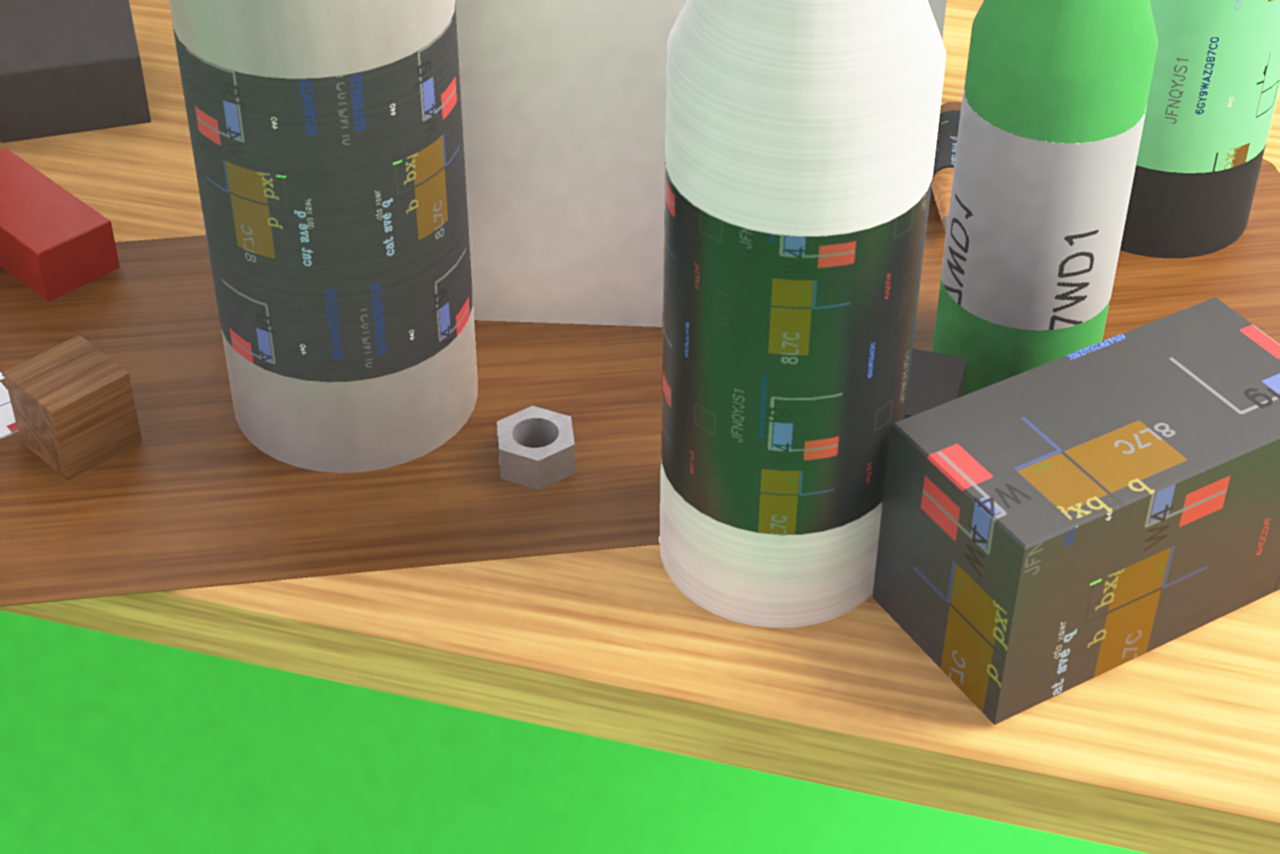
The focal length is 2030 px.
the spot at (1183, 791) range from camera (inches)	23.4
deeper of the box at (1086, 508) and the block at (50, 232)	block
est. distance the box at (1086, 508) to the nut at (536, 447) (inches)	8.3
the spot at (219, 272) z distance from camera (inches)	26.4
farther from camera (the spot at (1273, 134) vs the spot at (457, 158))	spot at (1273, 134)
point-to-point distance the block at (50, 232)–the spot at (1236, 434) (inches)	17.4
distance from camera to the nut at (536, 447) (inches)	28.0
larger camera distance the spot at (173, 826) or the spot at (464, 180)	spot at (173, 826)
